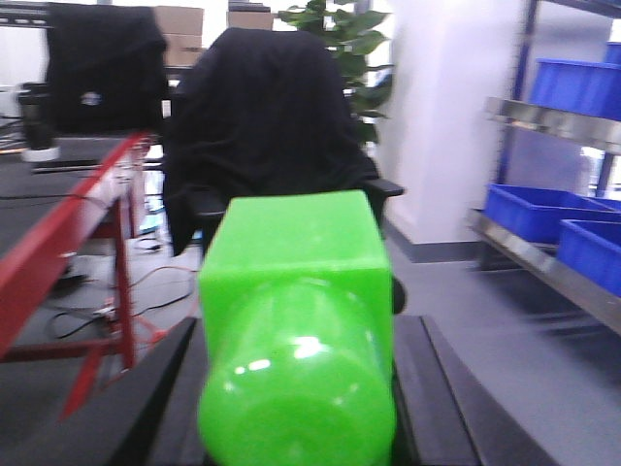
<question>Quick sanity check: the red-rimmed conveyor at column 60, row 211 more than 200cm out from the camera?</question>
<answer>no</answer>
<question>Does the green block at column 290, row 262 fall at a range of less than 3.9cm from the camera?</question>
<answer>no</answer>
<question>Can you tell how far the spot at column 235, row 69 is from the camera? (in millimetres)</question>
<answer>1438mm</answer>
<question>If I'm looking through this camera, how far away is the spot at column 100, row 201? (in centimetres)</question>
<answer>117.2cm</answer>
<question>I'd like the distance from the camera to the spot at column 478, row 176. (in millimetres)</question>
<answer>2311mm</answer>
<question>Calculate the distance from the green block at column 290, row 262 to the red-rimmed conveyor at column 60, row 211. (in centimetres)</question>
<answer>101.6cm</answer>
